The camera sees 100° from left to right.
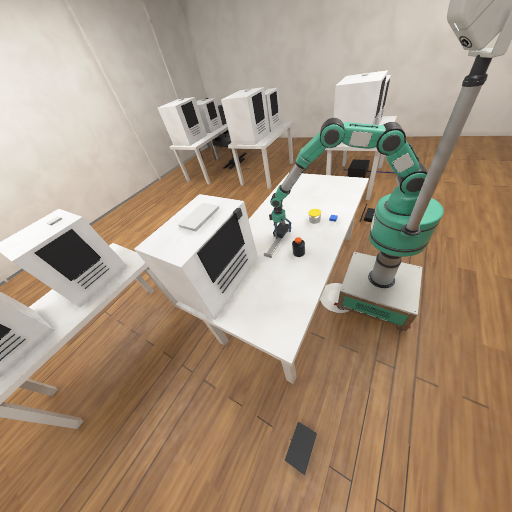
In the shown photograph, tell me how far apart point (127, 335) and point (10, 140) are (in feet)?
11.077

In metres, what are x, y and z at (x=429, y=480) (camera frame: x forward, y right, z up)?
(1.207, 0.978, -1.265)

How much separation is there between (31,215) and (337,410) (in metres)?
4.885

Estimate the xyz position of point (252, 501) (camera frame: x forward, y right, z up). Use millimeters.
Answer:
(1274, -21, -1460)

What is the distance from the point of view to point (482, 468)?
47.32 inches

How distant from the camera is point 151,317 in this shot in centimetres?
233.1

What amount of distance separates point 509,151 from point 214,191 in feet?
15.511

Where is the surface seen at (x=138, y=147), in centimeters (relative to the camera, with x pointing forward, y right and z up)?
(454.3, -249.3, 230.2)

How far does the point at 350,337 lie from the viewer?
181.3 cm

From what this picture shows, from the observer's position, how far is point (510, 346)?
156.7 centimetres

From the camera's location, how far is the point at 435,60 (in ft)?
11.136

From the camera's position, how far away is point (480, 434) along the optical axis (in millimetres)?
1293

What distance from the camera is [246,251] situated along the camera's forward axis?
1437mm

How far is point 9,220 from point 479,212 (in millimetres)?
6376

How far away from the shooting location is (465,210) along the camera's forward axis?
8.452 ft

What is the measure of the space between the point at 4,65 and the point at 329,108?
5212 millimetres

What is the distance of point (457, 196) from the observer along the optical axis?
2.771 meters

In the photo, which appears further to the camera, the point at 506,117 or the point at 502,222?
the point at 506,117

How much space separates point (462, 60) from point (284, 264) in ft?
15.020

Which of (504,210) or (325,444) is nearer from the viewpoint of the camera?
(325,444)

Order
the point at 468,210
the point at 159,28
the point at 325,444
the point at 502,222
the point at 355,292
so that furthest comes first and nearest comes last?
the point at 159,28
the point at 468,210
the point at 502,222
the point at 355,292
the point at 325,444

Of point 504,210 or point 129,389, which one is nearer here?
point 129,389

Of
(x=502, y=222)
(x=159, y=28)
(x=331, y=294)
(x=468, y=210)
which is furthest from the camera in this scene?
(x=159, y=28)
